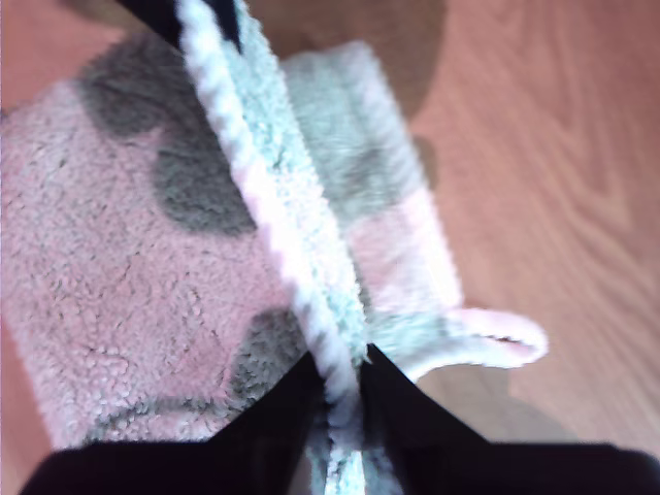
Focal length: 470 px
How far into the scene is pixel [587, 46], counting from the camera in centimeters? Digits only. 22.2
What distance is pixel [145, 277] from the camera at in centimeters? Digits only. 16.2
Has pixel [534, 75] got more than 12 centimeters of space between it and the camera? yes
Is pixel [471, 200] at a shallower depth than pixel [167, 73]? no
